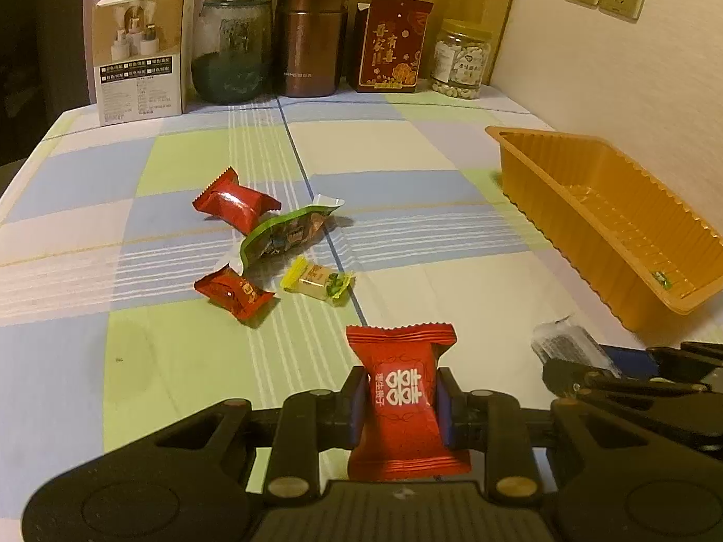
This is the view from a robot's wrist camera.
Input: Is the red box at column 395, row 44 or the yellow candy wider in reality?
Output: red box
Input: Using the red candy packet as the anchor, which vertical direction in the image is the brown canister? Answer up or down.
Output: up
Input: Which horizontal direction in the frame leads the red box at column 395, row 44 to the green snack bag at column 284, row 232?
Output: left
